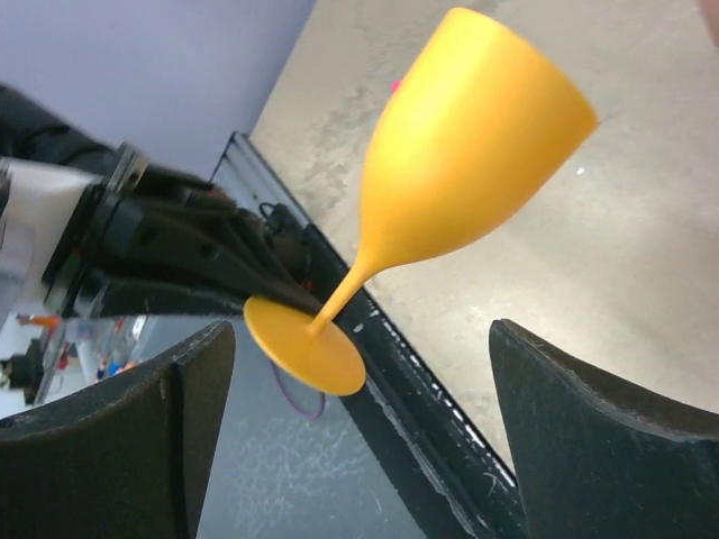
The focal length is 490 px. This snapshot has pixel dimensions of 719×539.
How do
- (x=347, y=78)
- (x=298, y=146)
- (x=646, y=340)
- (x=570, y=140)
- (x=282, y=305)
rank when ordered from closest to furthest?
(x=570, y=140), (x=282, y=305), (x=646, y=340), (x=347, y=78), (x=298, y=146)

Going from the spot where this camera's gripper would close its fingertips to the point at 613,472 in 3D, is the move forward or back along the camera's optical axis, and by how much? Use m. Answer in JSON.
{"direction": "back", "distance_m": 0.075}

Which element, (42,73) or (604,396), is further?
(42,73)

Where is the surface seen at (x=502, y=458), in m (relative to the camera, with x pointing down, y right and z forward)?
(0.167, 0.126, 0.424)

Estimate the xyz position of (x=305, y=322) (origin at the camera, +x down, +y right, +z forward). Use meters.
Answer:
(0.029, -0.029, 0.263)

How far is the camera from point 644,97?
377 millimetres

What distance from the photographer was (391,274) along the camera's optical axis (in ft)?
1.77

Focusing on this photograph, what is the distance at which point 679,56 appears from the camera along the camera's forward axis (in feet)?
1.19

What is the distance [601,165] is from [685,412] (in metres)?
0.36

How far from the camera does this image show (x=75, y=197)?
0.639ft

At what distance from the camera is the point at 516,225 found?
441mm

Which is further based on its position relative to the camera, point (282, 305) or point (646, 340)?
point (646, 340)

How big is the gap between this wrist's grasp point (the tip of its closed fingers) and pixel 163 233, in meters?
0.11

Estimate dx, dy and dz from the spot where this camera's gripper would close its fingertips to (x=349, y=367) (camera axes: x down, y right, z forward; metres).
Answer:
(0.033, -0.005, 0.102)

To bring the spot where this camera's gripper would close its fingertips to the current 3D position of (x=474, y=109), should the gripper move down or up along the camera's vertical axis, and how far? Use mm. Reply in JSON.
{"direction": "up", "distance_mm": 77}

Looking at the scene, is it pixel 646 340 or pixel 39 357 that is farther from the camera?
pixel 39 357

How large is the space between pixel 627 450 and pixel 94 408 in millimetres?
84

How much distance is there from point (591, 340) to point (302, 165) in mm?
438

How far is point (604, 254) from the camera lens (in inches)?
15.15

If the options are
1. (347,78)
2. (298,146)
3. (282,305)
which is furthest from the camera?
(298,146)

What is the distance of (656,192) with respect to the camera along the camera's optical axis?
36.3cm

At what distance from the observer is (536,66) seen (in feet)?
0.57

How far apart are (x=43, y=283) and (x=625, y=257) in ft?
1.24

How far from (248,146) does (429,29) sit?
34.7cm

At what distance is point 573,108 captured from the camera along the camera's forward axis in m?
0.18

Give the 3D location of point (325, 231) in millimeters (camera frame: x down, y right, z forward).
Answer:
(-48, -44, 625)

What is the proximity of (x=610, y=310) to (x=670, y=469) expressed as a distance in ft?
1.16
